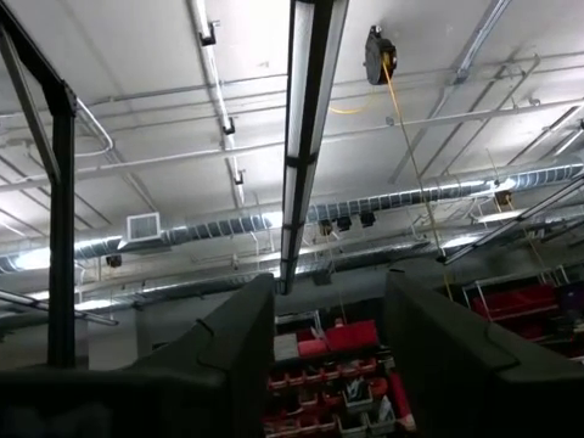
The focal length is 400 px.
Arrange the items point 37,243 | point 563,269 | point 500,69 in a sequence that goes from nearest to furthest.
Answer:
point 500,69 → point 37,243 → point 563,269

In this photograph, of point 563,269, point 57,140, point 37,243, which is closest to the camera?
point 57,140

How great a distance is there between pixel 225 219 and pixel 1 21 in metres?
3.34

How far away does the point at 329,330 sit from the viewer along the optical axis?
7.315 ft

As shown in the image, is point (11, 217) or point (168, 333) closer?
point (11, 217)

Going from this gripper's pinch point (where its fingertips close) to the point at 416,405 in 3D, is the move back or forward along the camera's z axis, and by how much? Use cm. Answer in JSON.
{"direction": "back", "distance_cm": 2.6}

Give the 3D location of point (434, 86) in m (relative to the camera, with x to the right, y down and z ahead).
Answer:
(1.067, -0.986, 2.930)

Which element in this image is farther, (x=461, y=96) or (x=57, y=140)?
(x=461, y=96)

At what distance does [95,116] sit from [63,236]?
7.324 feet

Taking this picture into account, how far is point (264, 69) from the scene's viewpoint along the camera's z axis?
2516mm

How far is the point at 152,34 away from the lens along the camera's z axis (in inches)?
84.28

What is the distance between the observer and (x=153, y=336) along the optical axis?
15.868ft

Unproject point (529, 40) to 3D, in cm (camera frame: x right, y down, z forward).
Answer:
(161.6, -121.2, 265.7)

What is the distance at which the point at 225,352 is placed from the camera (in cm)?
6.3

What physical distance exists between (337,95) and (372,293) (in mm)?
2754

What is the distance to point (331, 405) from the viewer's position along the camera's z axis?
2.07 metres

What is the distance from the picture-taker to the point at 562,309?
394.4cm

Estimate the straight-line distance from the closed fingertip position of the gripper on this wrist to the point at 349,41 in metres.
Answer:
2.57

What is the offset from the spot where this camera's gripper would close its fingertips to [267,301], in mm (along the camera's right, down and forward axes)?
(-15, -1, -23)

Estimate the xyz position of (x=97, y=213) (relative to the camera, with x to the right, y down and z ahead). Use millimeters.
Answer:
(-1875, -54, 3771)

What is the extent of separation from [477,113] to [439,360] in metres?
3.60

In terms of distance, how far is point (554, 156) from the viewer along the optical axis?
4242 mm

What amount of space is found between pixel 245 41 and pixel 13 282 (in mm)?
3451

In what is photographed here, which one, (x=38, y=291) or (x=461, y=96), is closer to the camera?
(x=461, y=96)

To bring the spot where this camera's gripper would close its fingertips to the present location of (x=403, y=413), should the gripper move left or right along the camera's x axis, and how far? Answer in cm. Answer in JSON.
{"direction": "right", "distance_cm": 60.2}

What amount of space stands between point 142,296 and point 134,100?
2925mm

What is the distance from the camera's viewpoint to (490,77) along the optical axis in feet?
9.66
